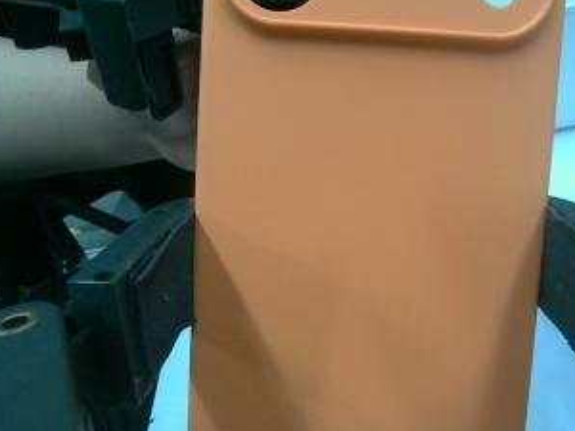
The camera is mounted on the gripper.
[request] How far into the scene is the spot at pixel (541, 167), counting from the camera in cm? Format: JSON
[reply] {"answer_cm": 7.4}
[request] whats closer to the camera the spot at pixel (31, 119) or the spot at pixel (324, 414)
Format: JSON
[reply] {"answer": "spot at pixel (324, 414)"}
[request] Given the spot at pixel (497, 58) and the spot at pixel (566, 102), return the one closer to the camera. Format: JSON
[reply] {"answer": "spot at pixel (497, 58)"}
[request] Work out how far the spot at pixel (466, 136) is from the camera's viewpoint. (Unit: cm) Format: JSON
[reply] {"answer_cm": 7.2}
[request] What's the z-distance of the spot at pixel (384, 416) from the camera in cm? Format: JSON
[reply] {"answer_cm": 8.0}
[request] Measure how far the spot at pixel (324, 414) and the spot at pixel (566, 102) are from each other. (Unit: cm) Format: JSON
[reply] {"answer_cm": 30.4}
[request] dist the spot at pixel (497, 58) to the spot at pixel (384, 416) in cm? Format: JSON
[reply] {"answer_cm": 7.1}
